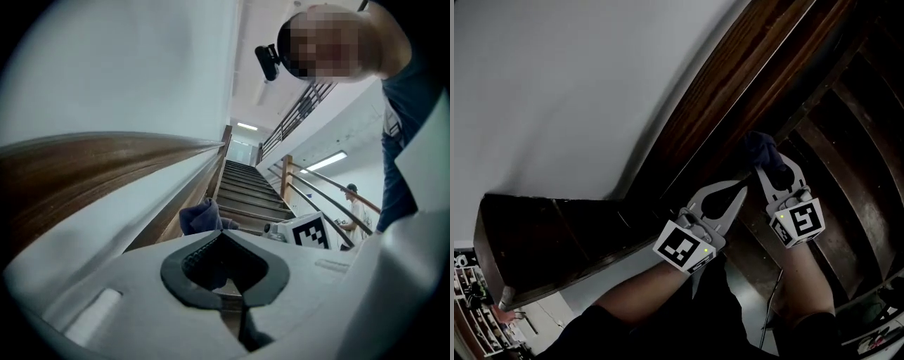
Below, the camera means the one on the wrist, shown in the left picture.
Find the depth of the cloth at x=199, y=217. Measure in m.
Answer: 0.14m.
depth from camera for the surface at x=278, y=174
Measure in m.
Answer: 2.54m.
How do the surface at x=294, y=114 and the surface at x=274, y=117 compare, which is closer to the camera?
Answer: The surface at x=294, y=114.
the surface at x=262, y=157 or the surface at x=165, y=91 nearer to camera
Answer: The surface at x=165, y=91.
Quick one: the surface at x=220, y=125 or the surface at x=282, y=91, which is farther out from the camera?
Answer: The surface at x=282, y=91.
